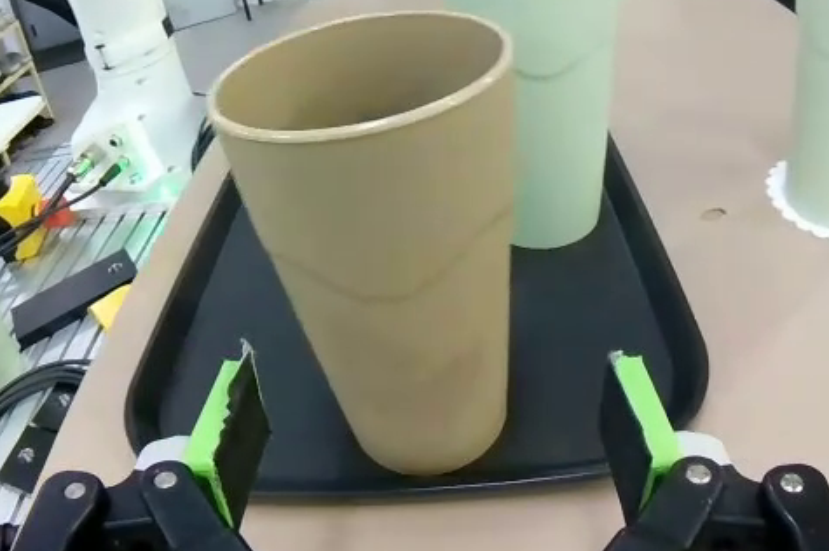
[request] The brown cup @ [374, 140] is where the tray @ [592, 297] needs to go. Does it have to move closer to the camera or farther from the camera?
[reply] closer
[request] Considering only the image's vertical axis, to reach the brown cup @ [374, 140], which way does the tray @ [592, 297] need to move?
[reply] up
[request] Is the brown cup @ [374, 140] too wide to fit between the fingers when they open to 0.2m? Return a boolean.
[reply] false
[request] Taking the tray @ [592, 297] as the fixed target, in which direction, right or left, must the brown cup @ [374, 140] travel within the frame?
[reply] right
